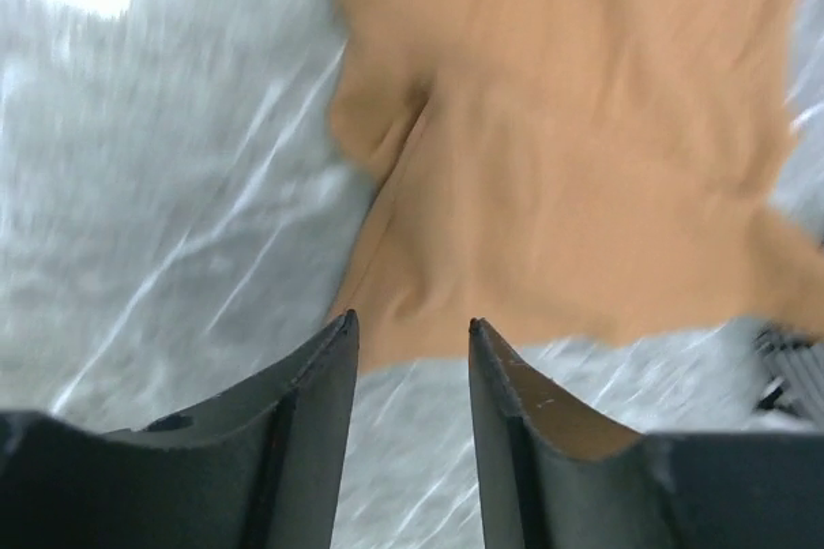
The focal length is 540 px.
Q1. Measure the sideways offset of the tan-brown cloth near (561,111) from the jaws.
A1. Right by 2.8 in.

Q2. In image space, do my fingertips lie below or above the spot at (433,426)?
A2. Above.

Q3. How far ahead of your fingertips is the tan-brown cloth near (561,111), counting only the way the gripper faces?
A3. 6.4 in.

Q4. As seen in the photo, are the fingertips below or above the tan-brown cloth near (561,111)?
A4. Below.

